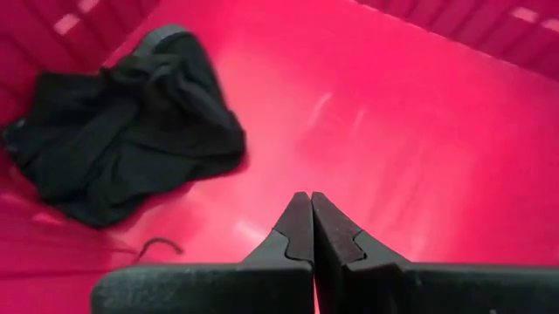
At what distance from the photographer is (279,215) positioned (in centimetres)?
26.1

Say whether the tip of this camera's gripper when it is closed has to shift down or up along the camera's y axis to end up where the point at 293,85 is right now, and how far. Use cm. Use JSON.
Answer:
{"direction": "up", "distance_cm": 9.7}

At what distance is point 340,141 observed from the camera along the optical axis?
0.286m

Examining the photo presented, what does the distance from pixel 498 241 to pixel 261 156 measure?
9.28 inches

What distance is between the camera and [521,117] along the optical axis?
0.304 m

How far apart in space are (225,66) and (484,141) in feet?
0.940

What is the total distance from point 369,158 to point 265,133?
0.107 metres

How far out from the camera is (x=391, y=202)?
0.268 meters

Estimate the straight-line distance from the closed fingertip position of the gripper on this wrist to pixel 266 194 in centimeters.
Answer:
16.0

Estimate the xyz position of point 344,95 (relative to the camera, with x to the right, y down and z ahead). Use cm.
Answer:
(6.9, -6.8, 30.4)

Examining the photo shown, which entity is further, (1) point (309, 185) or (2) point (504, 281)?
(1) point (309, 185)

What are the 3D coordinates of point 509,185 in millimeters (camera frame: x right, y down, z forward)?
(229, 27, 280)

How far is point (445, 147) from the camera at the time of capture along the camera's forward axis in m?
0.290

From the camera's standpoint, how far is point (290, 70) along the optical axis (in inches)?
12.23

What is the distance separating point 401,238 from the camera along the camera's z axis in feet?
0.843

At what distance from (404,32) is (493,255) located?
25.8 centimetres

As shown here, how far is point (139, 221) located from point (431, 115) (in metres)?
0.312

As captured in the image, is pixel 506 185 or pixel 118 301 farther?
pixel 506 185

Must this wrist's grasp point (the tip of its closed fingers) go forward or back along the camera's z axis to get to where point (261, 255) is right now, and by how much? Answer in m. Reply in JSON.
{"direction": "back", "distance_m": 0.048}

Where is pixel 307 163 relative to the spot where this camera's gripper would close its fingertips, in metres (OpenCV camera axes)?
(0.016, -0.013, 0.168)

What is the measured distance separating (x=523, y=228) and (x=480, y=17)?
219 millimetres

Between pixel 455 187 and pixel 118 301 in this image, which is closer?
pixel 118 301

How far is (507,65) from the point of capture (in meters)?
0.322

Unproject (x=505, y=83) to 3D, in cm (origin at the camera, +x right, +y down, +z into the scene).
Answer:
(25.4, -8.5, 31.7)

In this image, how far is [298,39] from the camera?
32.6cm
